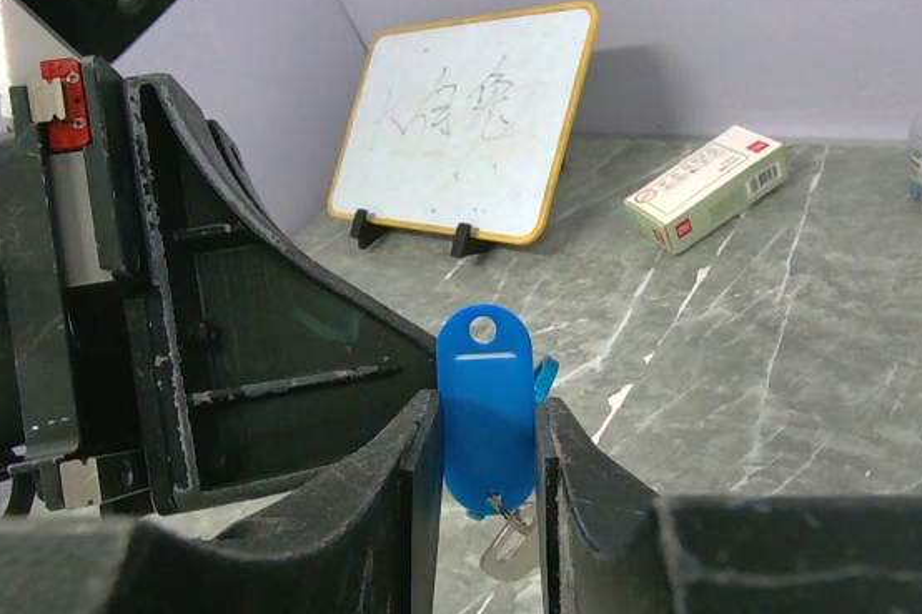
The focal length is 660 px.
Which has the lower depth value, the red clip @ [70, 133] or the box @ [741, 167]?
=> the red clip
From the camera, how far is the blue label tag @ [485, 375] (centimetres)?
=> 14.8 cm
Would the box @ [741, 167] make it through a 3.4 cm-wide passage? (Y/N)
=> N
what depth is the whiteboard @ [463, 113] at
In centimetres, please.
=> 61.1 cm
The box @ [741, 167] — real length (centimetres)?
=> 11.8 cm
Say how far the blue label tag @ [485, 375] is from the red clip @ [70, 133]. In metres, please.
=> 0.102 m
